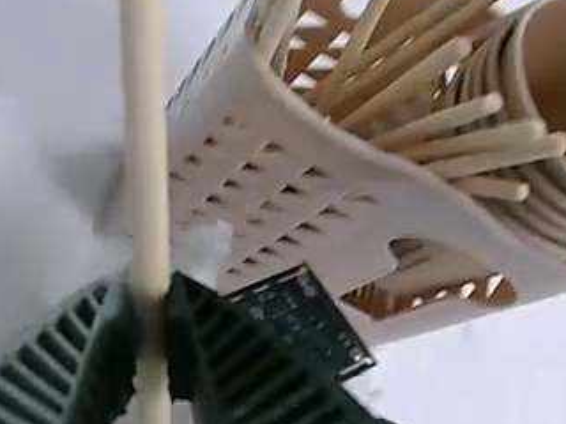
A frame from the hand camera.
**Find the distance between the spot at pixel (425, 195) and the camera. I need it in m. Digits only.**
0.247

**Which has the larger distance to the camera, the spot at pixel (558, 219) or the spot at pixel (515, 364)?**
spot at pixel (515, 364)

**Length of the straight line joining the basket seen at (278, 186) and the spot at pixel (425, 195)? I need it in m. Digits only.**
0.050

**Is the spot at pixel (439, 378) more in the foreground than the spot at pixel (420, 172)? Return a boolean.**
False

